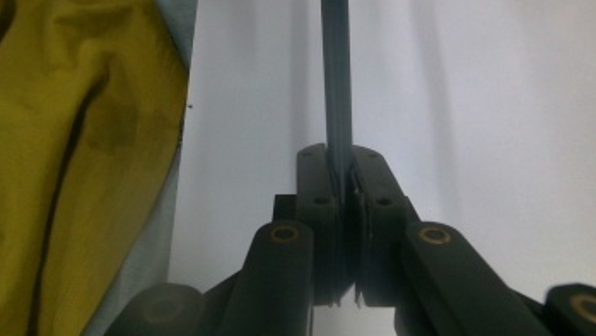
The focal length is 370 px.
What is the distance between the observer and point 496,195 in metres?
0.155

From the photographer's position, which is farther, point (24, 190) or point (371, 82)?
point (24, 190)

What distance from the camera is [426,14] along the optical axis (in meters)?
0.170

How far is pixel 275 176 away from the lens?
0.169 meters

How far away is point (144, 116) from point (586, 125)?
0.244 meters

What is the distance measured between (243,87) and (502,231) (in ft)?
0.430

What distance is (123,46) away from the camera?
255mm

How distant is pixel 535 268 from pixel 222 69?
0.163 metres

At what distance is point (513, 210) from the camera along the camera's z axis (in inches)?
6.03

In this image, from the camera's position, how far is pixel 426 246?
68mm

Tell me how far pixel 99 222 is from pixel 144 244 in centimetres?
2.9

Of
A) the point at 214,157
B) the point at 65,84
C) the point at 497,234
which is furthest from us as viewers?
the point at 65,84

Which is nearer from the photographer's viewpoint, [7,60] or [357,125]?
[357,125]

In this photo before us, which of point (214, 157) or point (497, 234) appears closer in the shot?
point (497, 234)

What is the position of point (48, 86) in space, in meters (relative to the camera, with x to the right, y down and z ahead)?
(-0.156, -0.051, 0.231)

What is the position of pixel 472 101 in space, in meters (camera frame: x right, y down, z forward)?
(0.077, -0.030, 0.162)

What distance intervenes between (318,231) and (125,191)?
188 millimetres

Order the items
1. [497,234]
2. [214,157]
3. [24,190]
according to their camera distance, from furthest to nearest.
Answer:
[24,190] > [214,157] > [497,234]

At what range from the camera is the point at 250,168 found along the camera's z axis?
171 millimetres

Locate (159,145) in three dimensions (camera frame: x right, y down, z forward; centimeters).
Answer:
(-9.1, -1.5, 24.4)

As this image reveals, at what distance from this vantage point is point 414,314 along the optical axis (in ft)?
0.229

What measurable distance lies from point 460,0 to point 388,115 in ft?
0.214

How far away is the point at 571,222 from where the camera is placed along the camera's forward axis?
0.149 meters
